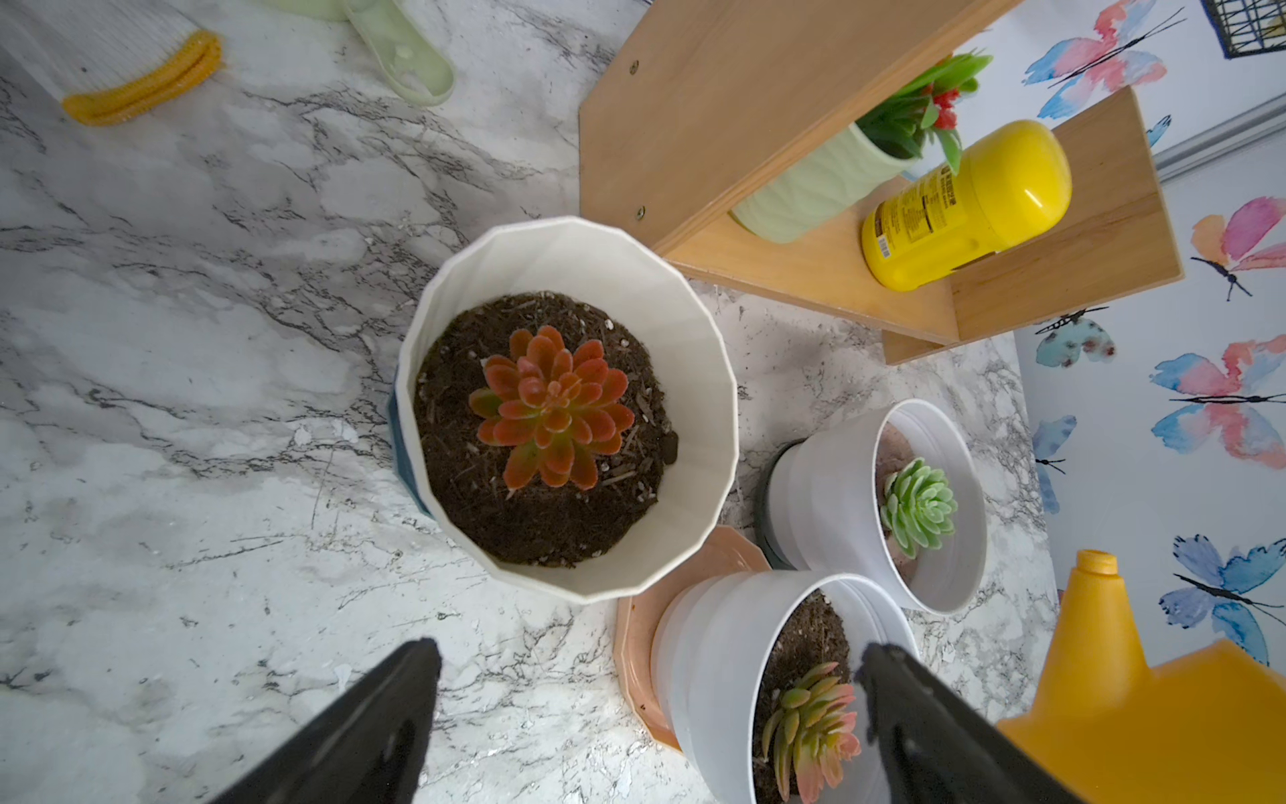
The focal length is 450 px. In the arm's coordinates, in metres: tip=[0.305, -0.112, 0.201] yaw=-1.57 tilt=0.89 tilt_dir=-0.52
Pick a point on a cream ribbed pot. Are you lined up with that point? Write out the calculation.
Cream ribbed pot: at (703, 389)
Going straight down, the gripper lands at: (471, 591)
Offset right in the image ≈ 0.079 m
Offset up in the image ≈ 0.091 m
Image right, in the arm's axes = (cos(yaw), sin(yaw)) = (cos(-1.57), sin(-1.57)) = (0.001, -1.000)
Image up, in the arm's axes = (-sin(yaw), cos(yaw)) = (1.000, 0.001)
Move = offset right · image right + offset up · image up = 0.079 · (0.001, -1.000) + 0.091 · (1.000, 0.001) = (0.091, -0.079) m
New position = tip + move = (0.305, -0.112) + (0.091, -0.079) = (0.396, -0.191) m
Distance to move = √(0.091² + (-0.079)²) = 0.121 m
Lined up (within 0.02 m)? 0.121 ≥ 0.02, so no
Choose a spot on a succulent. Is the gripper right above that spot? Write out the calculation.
Succulent: at (553, 419)
Going straight down, the gripper lands at: (471, 591)
Offset right in the image ≈ 0.003 m
Offset up in the image ≈ 0.067 m
Image right, in the arm's axes = (cos(yaw), sin(yaw)) = (cos(-1.57), sin(-1.57)) = (0.001, -1.000)
Image up, in the arm's axes = (-sin(yaw), cos(yaw)) = (1.000, 0.001)
Move = offset right · image right + offset up · image up = 0.003 · (0.001, -1.000) + 0.067 · (1.000, 0.001) = (0.067, -0.003) m
New position = tip + move = (0.305, -0.112) + (0.067, -0.003) = (0.372, -0.115) m
Distance to move = √(0.067² + (-0.003)²) = 0.067 m
Lined up (within 0.02 m)? 0.067 ≥ 0.02, so no
